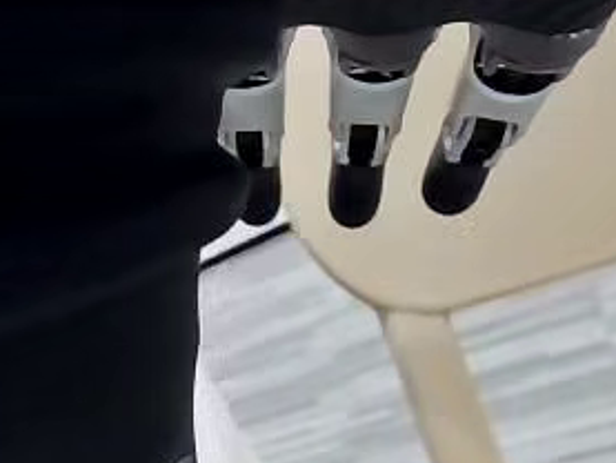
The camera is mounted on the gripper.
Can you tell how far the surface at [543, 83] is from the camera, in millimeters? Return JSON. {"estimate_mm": 136}
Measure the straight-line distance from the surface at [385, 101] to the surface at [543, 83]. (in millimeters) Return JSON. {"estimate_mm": 30}
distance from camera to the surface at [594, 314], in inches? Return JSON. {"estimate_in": 47.4}
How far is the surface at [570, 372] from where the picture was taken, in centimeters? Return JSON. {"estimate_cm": 111.4}
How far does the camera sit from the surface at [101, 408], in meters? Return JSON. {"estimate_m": 0.049}
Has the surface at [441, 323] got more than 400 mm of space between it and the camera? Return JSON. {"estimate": false}
